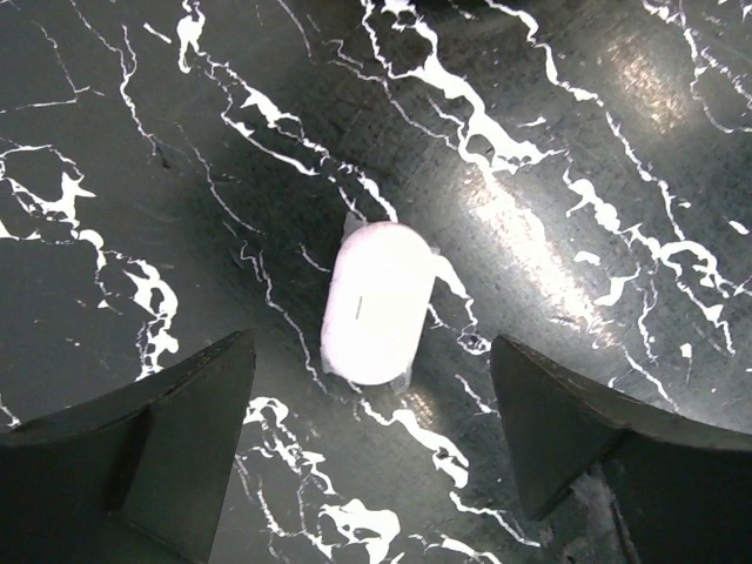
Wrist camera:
For the small white glossy charging case, the width is 3.9 centimeters.
The estimated length of the small white glossy charging case is 6.6 centimeters.
The distance from the camera to the small white glossy charging case is 17.8 centimeters.
